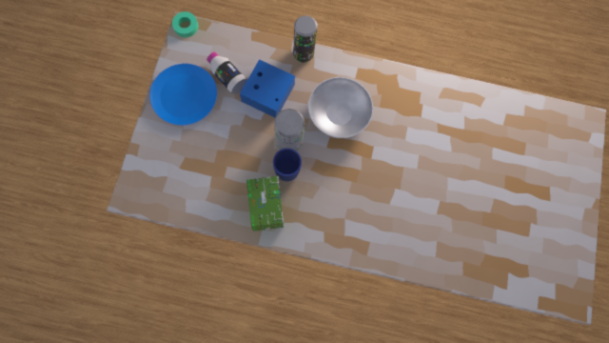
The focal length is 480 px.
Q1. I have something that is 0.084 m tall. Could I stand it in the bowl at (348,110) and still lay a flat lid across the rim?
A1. no

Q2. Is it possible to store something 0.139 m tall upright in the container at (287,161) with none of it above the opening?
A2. no

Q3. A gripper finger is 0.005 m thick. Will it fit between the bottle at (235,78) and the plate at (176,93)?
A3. yes

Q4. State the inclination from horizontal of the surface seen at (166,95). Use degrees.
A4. 0 degrees

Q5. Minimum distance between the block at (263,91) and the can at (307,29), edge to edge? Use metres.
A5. 0.059 m

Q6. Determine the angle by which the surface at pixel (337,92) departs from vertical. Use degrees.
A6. 60 degrees

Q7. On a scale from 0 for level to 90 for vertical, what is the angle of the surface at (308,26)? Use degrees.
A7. 1 degree

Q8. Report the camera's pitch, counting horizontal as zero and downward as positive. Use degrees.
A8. 75 degrees

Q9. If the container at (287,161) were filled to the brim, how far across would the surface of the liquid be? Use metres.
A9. 0.058 m

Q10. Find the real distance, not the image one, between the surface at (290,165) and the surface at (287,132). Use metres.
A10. 0.125 m

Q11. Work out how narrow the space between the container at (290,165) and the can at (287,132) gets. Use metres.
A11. 0.008 m

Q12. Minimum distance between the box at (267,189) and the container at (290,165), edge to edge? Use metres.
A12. 0.007 m

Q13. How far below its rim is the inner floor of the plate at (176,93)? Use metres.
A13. 0.010 m

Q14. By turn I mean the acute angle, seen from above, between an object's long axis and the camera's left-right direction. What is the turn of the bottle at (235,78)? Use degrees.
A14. 48 degrees

